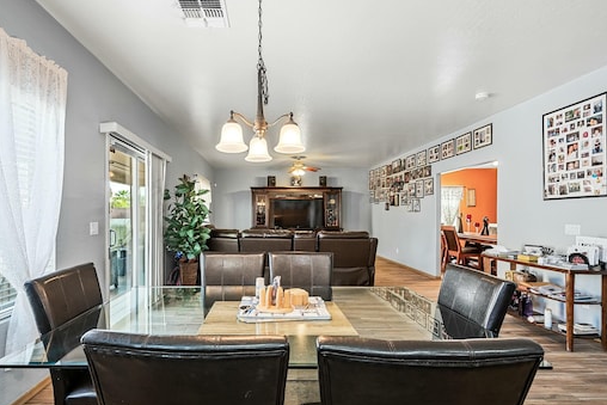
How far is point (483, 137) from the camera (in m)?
5.07
